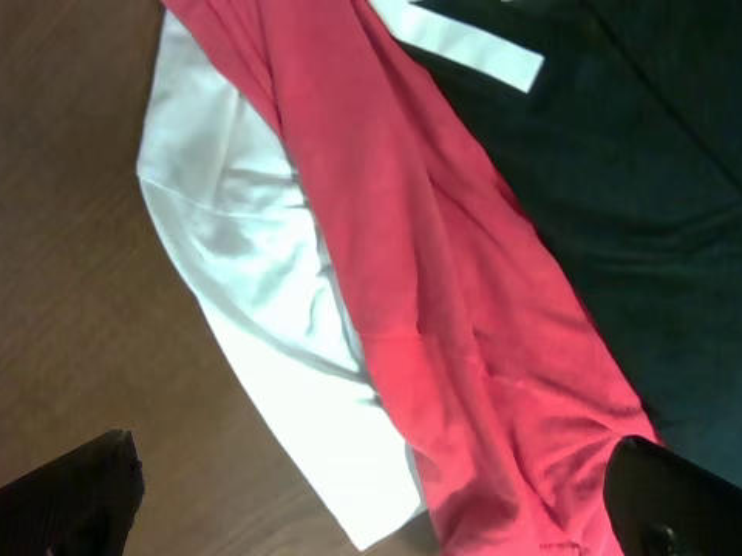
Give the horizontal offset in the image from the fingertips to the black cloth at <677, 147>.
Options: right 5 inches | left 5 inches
right 5 inches
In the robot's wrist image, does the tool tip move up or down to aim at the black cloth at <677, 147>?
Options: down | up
up
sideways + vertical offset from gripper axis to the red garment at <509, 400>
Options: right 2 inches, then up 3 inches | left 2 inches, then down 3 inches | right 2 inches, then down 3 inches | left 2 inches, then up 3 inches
right 2 inches, then down 3 inches
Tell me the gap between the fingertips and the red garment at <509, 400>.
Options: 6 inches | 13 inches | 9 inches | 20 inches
6 inches
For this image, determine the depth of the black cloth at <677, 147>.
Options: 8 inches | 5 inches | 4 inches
8 inches
